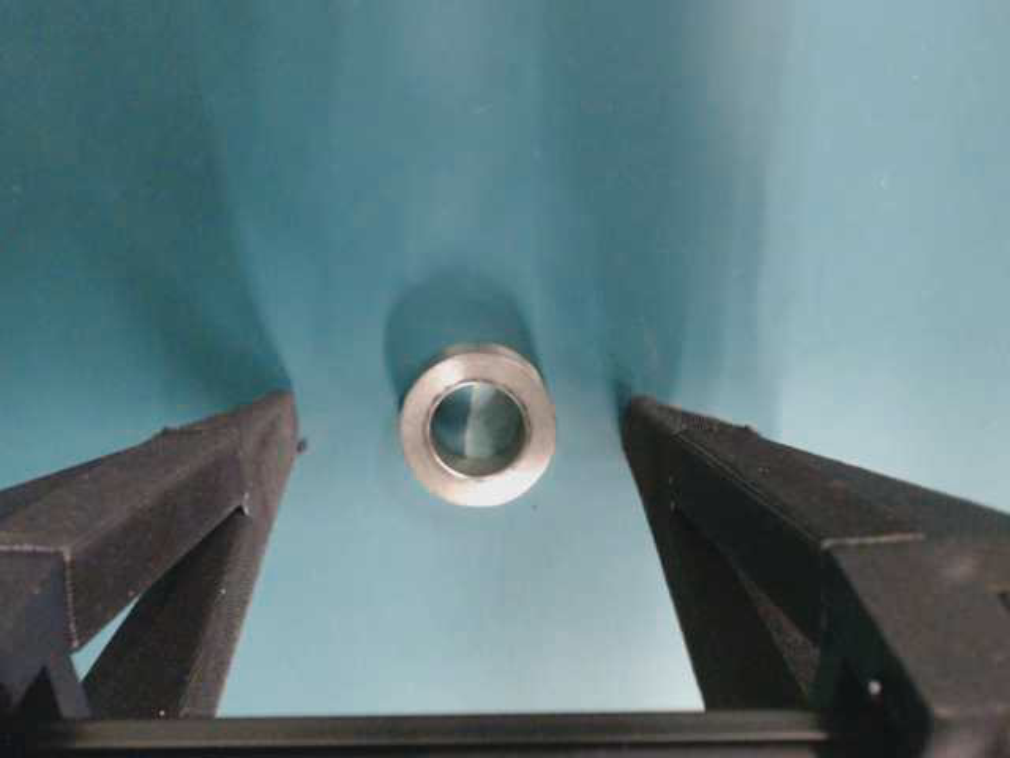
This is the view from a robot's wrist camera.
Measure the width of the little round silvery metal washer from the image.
2.5 centimetres

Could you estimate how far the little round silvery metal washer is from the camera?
15.7 centimetres

